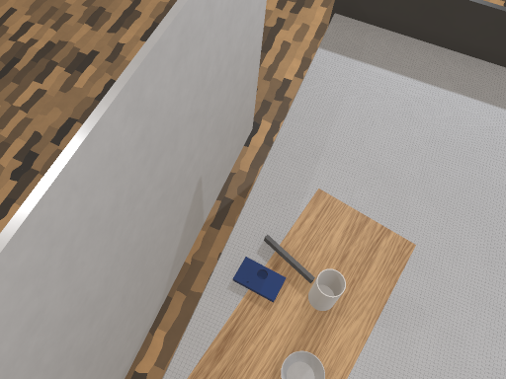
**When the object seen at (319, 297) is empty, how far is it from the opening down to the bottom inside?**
10.0cm

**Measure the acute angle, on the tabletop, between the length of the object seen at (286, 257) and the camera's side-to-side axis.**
44°

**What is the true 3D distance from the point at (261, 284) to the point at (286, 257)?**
9.0cm

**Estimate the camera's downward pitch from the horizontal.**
60°

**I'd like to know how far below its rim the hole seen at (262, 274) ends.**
1.0cm

